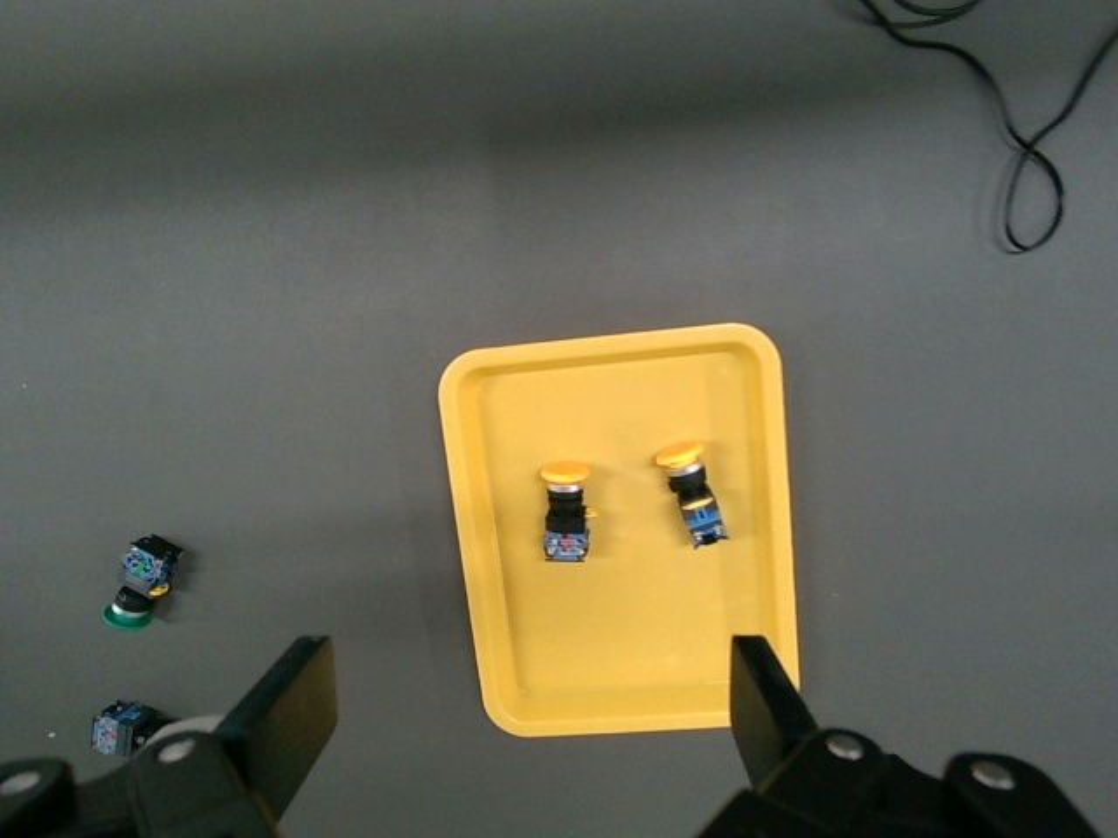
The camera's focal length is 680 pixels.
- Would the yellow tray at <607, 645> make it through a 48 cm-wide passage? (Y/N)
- Y.
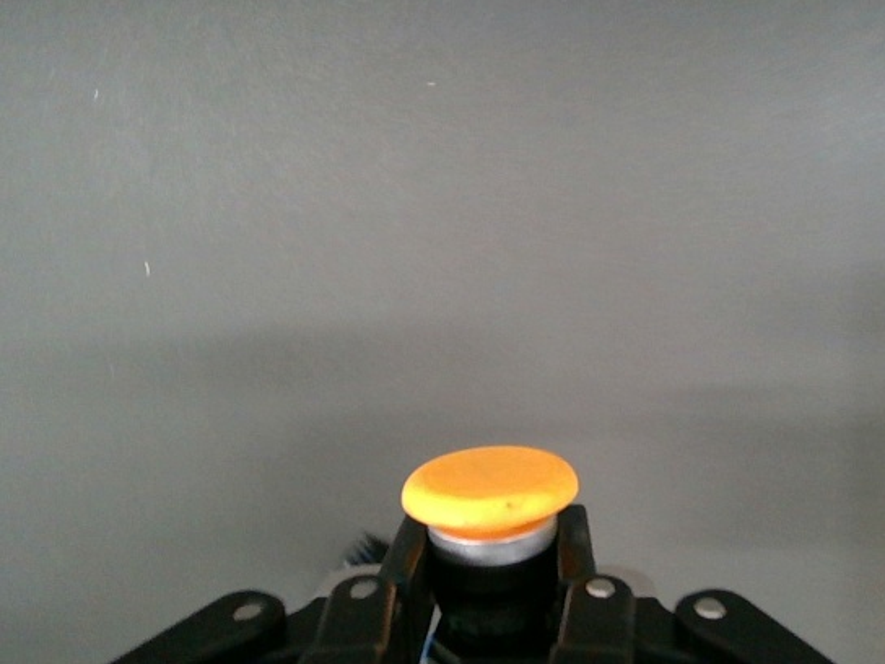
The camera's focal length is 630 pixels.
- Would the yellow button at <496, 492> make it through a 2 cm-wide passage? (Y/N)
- N.
